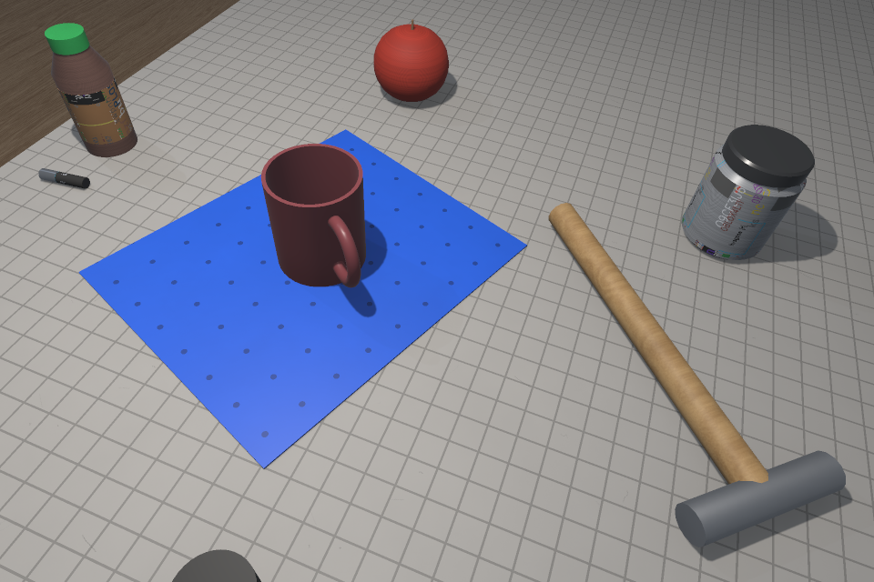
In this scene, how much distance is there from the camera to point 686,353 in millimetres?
460

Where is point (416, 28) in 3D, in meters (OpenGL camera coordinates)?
(-0.022, 0.276, -0.616)

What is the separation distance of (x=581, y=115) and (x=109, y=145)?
0.49 m

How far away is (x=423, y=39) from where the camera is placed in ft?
1.99

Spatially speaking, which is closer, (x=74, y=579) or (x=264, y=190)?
(x=74, y=579)

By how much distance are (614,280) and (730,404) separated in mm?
124

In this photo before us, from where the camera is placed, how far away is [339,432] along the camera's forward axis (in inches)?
15.68

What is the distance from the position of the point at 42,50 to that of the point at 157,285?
1926 millimetres

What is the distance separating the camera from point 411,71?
60.8 centimetres

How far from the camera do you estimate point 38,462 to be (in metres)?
0.37

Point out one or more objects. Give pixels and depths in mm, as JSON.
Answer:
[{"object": "bottle", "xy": [89, 92], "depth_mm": 517}, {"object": "battery", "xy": [64, 178], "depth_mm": 531}]

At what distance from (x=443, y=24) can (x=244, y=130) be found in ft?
1.10

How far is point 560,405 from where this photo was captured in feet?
1.39

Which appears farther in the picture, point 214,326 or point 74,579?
point 214,326

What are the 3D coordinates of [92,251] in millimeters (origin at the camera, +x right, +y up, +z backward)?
(-287, 33, -489)

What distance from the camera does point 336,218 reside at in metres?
0.42

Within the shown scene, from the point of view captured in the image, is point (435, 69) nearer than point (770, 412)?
No

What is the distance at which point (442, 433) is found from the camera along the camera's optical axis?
403 millimetres
